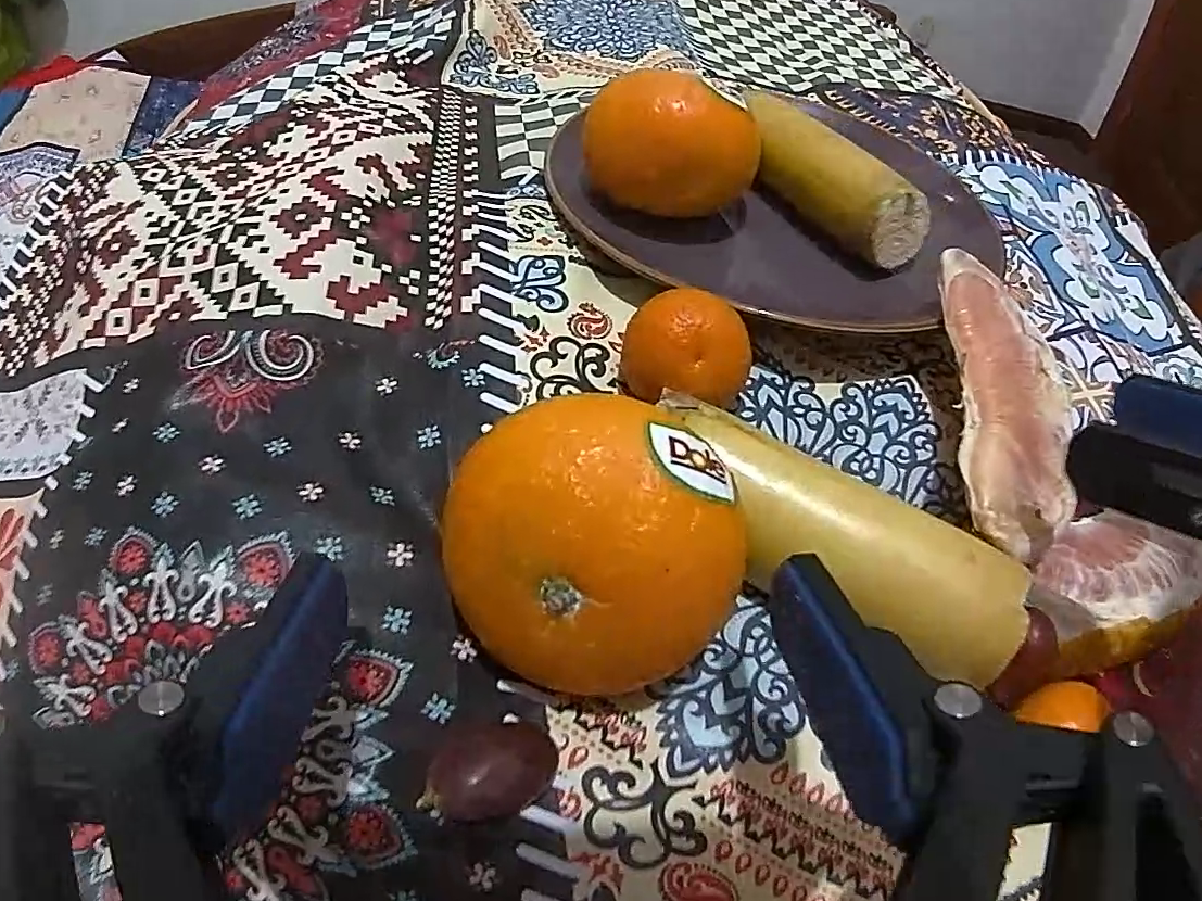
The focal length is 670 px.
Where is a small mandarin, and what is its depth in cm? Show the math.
Location: (685, 363)
Opposite edges: (622, 342), (751, 350)
Size in pixels = sqrt((751 - 622)^2 + (350 - 342)^2) = 129 px
True size ≈ 3.6 cm
Depth = focal length * true size / size in pixels = 670 * 3.6 / 129 = 18.7 cm
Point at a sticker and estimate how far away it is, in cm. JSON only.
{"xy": [693, 461], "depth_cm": 11.8}
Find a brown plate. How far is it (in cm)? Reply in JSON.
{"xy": [786, 297], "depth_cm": 21.1}
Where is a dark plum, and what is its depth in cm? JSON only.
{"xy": [488, 770], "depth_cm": 11.3}
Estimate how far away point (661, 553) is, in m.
0.11
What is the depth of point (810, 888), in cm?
10.0
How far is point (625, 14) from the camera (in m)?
0.43
